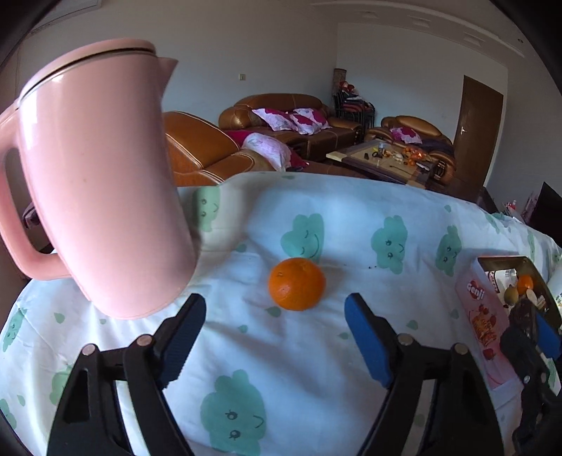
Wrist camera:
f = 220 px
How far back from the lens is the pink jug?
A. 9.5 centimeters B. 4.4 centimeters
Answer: A
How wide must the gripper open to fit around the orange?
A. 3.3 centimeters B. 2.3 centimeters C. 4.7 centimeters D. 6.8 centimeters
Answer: C
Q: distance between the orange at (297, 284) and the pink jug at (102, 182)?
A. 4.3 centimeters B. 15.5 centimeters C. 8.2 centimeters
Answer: B
